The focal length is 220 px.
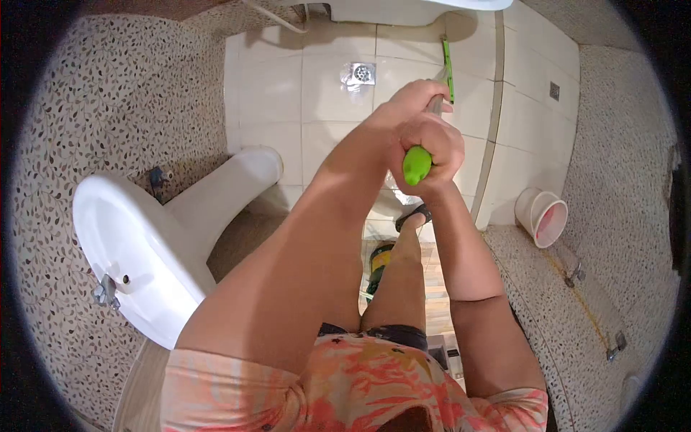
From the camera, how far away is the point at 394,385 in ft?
0.517

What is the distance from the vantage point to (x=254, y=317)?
0.388 feet

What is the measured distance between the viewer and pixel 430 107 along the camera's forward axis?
302mm

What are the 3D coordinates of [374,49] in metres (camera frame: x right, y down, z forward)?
(0.098, -0.691, 0.703)

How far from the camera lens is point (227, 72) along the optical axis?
738 millimetres

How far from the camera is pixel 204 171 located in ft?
2.560

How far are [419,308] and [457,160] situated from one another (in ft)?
1.549

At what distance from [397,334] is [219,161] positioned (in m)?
0.985

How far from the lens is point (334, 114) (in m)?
0.867

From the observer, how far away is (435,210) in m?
0.253

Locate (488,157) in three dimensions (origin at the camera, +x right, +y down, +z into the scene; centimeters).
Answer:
(64.5, -28.5, 85.4)

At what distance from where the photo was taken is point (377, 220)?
3.587 feet

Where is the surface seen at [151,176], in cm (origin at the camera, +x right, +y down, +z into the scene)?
(-62.5, -13.3, 47.4)

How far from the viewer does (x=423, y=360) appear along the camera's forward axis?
0.220 metres

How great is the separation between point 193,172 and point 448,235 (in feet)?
2.906
